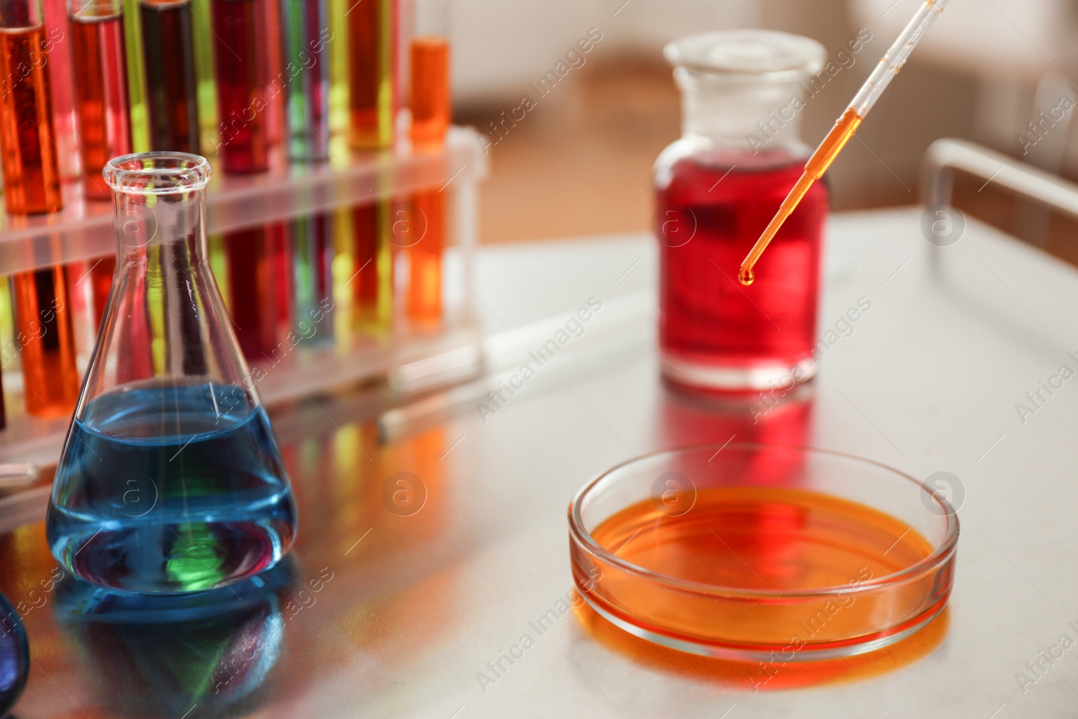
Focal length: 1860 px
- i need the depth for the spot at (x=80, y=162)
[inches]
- That's 23.4 in.
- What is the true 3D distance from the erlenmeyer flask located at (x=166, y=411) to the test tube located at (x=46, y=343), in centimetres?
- Estimated: 7.5 cm.
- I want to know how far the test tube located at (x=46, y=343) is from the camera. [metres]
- Around 0.586 m.
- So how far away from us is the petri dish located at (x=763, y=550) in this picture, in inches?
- It's 22.0 in away.
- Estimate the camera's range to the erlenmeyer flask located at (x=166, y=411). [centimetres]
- It's 53.3 cm away.
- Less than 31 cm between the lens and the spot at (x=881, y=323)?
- no
